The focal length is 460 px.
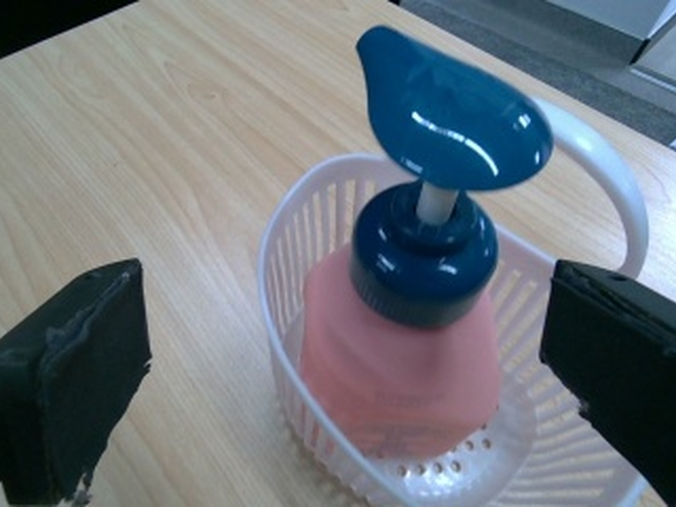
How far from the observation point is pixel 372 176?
0.189 meters

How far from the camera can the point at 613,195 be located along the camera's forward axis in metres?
0.129

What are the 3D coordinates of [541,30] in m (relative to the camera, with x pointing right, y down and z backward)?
(0.630, -0.693, -1.467)

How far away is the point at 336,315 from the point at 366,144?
209 millimetres

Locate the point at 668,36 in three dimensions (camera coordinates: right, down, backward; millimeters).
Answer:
(987, -650, -1447)

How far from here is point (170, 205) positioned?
0.288 metres

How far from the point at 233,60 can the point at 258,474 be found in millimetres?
315

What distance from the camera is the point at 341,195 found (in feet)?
0.638

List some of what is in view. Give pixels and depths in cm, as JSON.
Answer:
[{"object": "white basket", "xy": [598, 159], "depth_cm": 12.5}, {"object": "pink pump bottle", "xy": [400, 360], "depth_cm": 12.9}]

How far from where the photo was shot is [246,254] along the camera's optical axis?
269mm

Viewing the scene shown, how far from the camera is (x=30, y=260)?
0.857 feet

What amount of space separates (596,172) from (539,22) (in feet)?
5.338

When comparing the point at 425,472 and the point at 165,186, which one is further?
the point at 165,186

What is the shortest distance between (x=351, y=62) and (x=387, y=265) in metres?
0.305

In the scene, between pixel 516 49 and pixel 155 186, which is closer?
pixel 155 186

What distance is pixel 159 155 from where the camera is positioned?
31.2 cm

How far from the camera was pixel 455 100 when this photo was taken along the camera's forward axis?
8.9 centimetres
